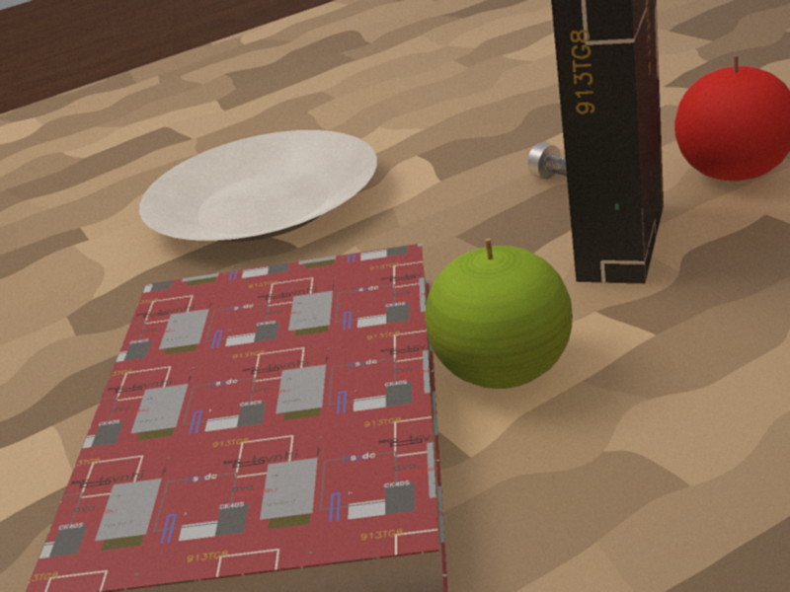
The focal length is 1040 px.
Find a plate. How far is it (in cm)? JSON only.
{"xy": [258, 185], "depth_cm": 74.9}
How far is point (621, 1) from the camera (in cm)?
48.3
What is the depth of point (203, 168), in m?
0.77
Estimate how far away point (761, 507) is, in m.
0.41
